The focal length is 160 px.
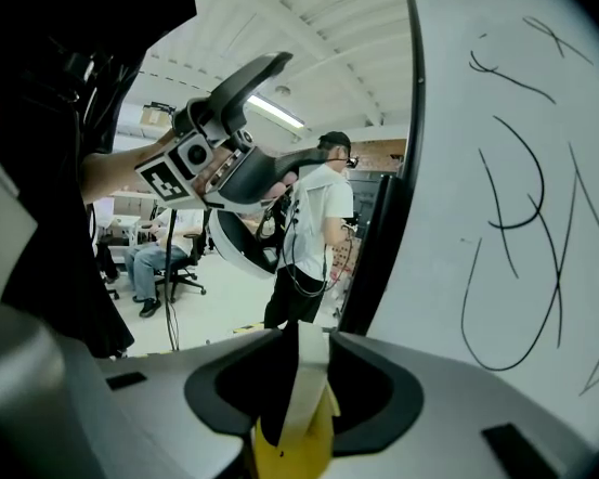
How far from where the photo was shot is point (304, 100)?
2.23m

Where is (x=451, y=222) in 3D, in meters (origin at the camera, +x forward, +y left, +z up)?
(0.083, -0.099, 0.012)

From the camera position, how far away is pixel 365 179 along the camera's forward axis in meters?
1.64

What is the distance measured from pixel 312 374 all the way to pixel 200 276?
9.094ft

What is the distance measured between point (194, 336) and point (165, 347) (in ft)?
1.05

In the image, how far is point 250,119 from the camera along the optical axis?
280.5 centimetres

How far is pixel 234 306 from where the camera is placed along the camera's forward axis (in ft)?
6.23

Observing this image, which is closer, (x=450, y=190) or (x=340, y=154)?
(x=450, y=190)

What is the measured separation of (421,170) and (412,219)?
0.04 m

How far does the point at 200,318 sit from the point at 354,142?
3476mm

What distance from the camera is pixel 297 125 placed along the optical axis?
243.8cm

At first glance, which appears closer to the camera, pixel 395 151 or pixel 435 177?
pixel 435 177

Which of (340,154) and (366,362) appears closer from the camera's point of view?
(366,362)

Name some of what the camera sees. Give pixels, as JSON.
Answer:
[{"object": "yellow-backed felt eraser", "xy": [293, 450]}]

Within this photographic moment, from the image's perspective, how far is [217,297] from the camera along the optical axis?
1983 millimetres

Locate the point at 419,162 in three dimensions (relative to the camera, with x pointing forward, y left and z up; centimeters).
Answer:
(11.3, -10.1, 6.7)

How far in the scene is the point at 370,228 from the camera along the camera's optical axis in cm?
13.5

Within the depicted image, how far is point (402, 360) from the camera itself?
57 mm
